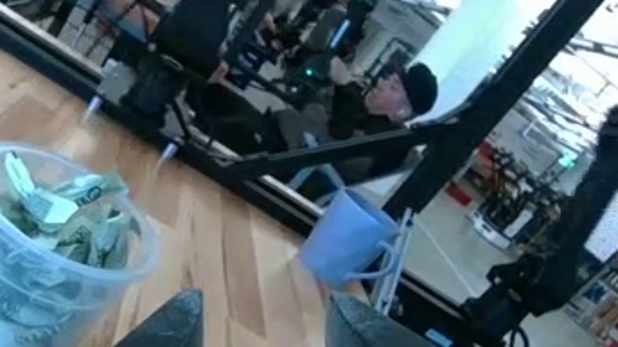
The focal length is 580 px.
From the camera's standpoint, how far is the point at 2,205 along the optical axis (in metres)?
0.261

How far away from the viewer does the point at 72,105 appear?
25.64 inches

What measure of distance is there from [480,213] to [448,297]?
3.864 meters

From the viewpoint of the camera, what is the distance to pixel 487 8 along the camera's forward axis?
13.232 ft

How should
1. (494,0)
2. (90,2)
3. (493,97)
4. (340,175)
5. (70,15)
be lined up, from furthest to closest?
1. (494,0)
2. (70,15)
3. (90,2)
4. (340,175)
5. (493,97)

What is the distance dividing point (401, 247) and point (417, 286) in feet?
0.503

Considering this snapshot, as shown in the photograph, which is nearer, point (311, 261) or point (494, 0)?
point (311, 261)

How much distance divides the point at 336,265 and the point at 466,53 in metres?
3.612

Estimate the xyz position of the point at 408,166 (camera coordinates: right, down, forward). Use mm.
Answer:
(141, -9, 886)

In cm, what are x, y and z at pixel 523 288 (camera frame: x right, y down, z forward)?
(30.2, 16.6, 87.3)

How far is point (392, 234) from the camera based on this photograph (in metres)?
0.710

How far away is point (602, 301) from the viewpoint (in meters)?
4.240

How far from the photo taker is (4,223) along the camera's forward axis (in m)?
0.225

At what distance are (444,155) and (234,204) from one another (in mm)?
296

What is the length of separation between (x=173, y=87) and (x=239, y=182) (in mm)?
153

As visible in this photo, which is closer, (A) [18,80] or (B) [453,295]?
(A) [18,80]

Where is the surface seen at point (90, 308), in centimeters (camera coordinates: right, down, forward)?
(-10.0, 6.1, 25.1)

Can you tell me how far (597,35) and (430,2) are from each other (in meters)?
1.202

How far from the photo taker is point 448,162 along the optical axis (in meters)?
0.828

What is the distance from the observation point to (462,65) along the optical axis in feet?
13.418

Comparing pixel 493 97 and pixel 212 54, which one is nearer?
pixel 212 54

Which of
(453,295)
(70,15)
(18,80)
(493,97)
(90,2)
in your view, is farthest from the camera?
(70,15)

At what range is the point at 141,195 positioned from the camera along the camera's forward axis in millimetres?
566
